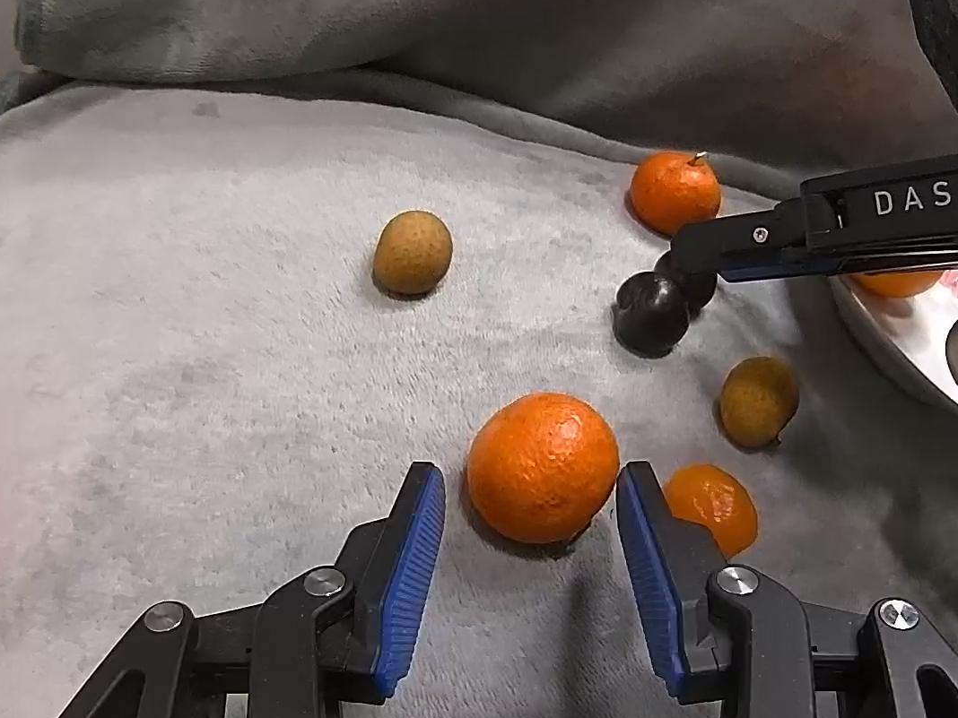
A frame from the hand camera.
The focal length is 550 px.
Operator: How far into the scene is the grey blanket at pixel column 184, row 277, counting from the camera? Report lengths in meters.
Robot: Maybe 0.150 m.
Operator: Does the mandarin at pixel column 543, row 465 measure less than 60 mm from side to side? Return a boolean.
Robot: true
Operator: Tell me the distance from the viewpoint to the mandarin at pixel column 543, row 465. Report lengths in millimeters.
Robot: The depth is 115 mm.
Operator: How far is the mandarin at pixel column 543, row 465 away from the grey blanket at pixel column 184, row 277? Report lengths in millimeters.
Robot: That's roughly 127 mm.
